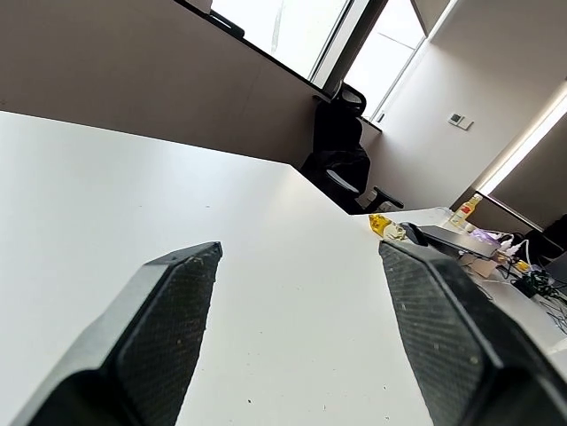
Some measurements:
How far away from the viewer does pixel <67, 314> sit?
About 179 mm.
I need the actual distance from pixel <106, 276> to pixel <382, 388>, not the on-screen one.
About 272 mm.
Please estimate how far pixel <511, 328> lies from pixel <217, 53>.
About 1220 mm.
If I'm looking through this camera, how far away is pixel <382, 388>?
About 269 mm.
